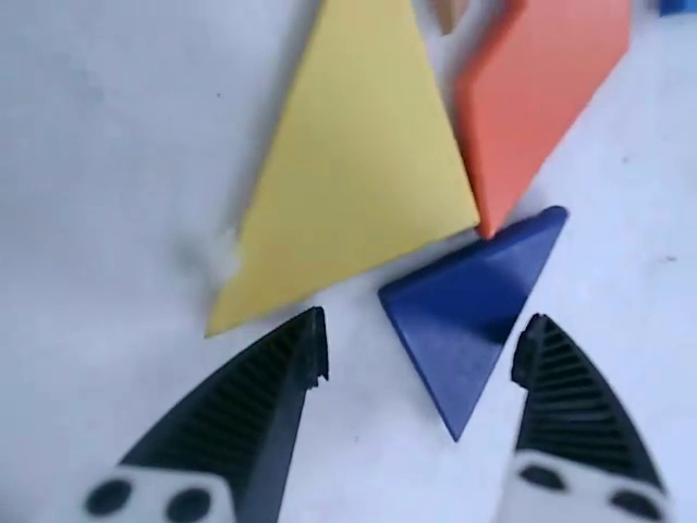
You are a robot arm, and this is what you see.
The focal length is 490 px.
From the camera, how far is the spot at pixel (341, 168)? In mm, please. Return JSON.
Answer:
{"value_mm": 121}
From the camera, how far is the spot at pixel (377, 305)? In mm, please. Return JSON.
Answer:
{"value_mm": 142}
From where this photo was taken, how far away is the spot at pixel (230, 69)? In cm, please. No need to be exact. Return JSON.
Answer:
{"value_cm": 12}
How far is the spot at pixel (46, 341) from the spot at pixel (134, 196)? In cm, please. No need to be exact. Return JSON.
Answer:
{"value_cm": 5}
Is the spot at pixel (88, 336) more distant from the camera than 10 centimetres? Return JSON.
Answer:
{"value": true}
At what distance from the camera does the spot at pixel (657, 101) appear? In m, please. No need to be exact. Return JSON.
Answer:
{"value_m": 0.12}
